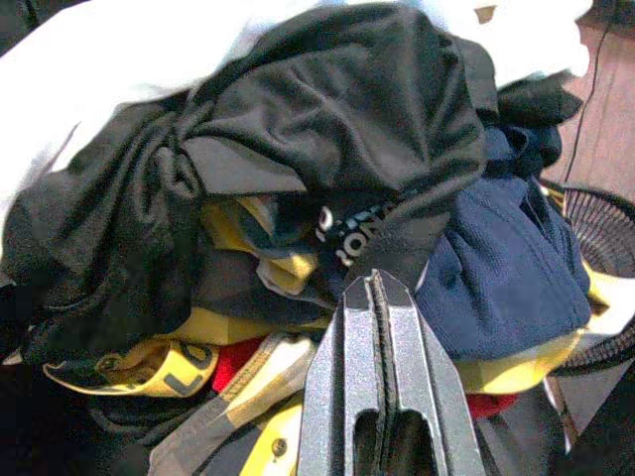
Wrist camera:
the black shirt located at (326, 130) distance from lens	16 centimetres
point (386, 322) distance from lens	8 centimetres
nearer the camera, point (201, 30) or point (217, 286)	point (201, 30)
